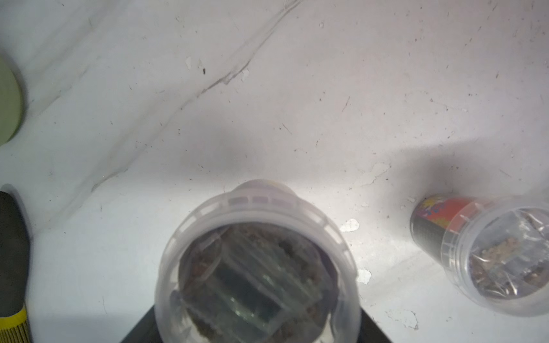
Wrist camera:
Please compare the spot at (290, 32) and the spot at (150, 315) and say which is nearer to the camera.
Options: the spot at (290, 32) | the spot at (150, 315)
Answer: the spot at (150, 315)
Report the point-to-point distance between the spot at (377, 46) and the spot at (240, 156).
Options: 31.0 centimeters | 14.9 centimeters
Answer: 14.9 centimeters
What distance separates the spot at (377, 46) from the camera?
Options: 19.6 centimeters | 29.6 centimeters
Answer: 19.6 centimeters
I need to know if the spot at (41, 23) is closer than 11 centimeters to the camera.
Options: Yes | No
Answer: No
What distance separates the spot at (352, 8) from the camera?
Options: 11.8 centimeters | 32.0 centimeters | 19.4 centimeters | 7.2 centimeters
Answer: 19.4 centimeters
